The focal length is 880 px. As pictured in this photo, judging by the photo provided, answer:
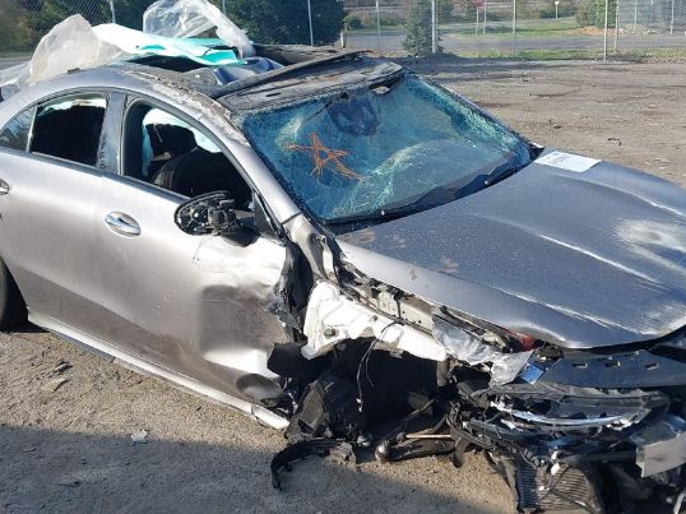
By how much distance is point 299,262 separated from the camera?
3631mm

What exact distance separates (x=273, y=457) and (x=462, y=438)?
89cm

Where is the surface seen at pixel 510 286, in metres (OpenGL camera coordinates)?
(0.62, -0.11, -3.24)

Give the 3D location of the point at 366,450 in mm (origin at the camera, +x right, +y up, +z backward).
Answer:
(104, -841, -3842)

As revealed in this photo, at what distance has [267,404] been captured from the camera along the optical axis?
12.9 feet

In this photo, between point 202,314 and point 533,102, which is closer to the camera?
point 202,314

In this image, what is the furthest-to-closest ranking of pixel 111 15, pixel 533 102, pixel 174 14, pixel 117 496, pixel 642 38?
pixel 642 38, pixel 111 15, pixel 533 102, pixel 174 14, pixel 117 496

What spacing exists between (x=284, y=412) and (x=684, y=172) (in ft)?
20.7

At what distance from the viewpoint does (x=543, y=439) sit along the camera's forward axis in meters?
3.06

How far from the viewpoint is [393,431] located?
3765mm

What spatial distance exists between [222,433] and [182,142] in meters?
1.54

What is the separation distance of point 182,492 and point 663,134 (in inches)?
366

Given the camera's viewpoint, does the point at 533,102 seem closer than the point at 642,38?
Yes

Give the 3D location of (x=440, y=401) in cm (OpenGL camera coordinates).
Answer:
(40, -59, -362)

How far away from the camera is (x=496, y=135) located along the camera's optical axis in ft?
15.9

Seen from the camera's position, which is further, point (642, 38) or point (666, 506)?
point (642, 38)

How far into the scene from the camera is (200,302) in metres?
3.94

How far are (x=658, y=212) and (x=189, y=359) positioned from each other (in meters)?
2.30

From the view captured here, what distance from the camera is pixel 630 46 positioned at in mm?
26451

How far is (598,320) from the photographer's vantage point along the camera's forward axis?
10.1ft

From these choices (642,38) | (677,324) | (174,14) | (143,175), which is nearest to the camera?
(677,324)

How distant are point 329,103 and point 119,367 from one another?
74.4 inches

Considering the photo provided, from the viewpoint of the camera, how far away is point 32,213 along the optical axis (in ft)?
15.6
